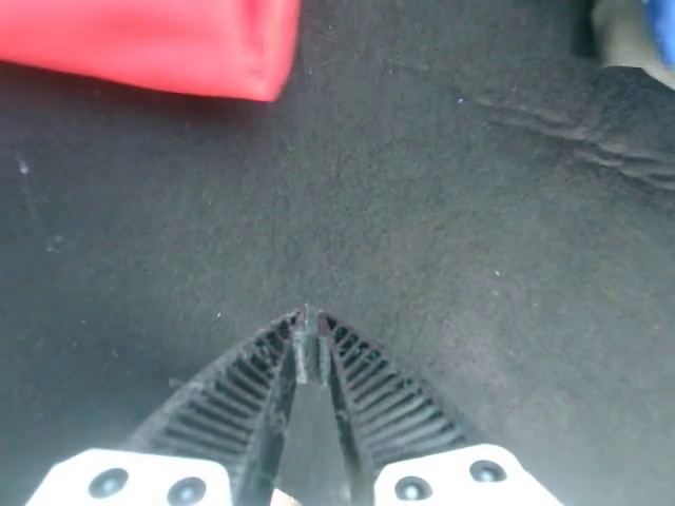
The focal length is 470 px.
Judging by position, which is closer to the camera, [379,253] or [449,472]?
[449,472]

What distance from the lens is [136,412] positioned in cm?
21.7

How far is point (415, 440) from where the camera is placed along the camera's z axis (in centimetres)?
8.6

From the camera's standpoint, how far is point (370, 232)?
0.22 meters

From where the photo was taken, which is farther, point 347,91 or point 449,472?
point 347,91

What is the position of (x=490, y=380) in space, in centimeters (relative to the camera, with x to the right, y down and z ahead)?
(7.0, 6.1, 23.1)

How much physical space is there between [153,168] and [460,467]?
0.599 feet

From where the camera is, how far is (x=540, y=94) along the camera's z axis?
0.728 ft

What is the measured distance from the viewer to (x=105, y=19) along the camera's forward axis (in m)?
0.19

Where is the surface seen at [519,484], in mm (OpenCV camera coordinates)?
(27, 36, 75)

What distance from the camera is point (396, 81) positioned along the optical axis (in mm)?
216

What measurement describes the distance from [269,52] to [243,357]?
14.6 centimetres

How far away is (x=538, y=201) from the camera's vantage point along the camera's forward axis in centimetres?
22.6

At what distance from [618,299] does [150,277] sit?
0.729ft

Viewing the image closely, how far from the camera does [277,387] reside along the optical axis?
0.10m

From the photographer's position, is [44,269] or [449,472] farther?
[44,269]

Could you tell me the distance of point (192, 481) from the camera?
0.242 feet

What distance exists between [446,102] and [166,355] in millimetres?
172

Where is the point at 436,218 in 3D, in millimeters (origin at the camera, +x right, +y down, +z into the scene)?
(42, -16, 222)

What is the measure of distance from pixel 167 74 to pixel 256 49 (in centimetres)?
3.9

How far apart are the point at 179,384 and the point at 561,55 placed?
232 mm
